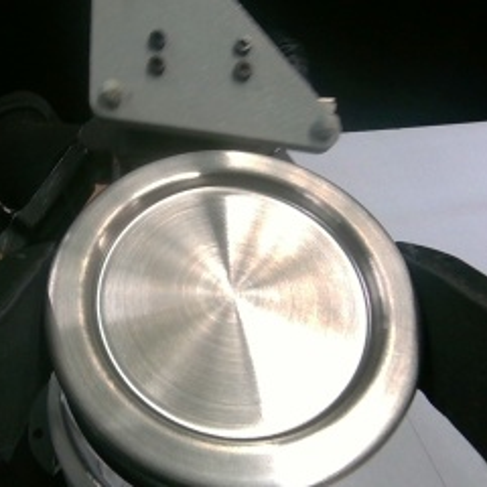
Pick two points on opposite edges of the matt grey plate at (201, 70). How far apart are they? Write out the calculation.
Real span ≈ 5.2 cm
Edges: (89, 50), (304, 80)
Span in pixels = sqrt((304 - 89)^2 + (80 - 50)^2) = 217 px
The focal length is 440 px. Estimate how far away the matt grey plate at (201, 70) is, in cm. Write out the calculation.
Depth = focal length * real span / span in pixels = 440 * 5.2 / 217 = 10.5 cm
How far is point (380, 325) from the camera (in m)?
0.080
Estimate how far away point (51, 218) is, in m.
0.147
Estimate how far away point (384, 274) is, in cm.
8.3
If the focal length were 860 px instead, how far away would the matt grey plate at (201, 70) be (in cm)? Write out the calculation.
Depth = focal length * real span / span in pixels = 860 * 5.2 / 217 = 20.6 cm
